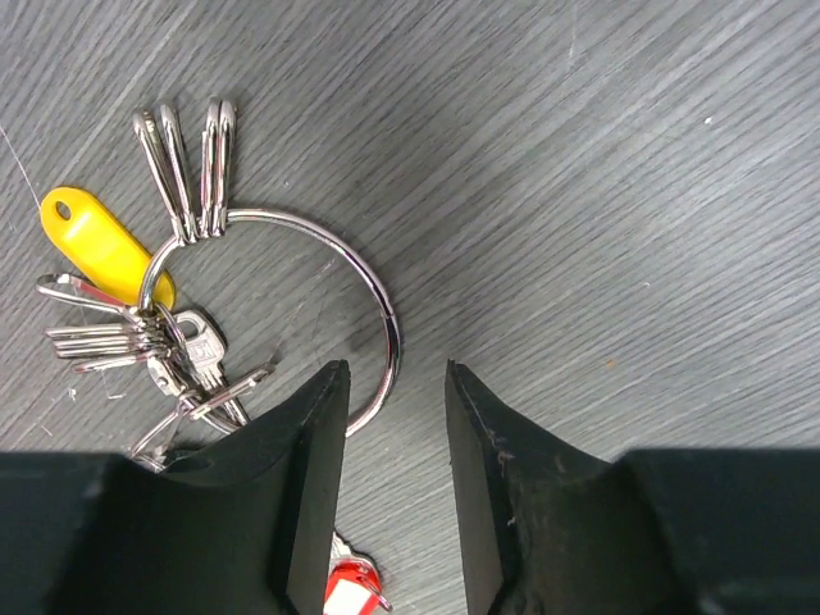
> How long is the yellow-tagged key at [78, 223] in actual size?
0.037 m
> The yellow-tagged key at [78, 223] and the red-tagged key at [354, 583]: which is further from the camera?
the red-tagged key
